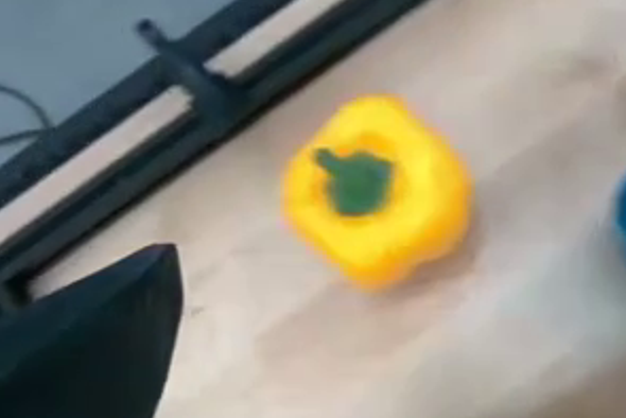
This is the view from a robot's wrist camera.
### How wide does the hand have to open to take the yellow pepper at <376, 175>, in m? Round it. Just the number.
0.07

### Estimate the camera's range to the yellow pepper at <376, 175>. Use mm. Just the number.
273

